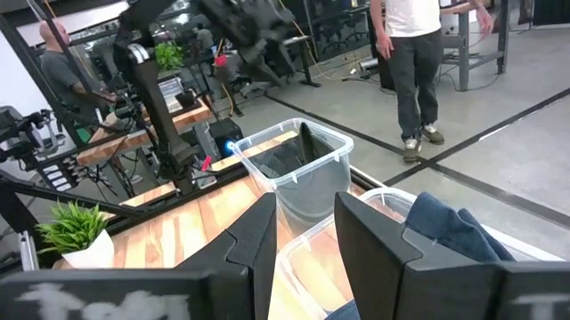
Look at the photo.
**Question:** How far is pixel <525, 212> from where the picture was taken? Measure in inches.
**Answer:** 59.1 inches

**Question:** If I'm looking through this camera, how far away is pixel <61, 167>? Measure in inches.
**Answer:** 65.2 inches

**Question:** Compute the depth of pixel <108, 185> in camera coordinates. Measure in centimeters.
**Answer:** 176.4 centimeters

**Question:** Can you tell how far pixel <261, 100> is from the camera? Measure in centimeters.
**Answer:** 492.0 centimeters

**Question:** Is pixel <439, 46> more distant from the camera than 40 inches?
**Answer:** yes

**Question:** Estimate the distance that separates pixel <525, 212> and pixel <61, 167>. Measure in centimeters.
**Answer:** 256.0 centimeters

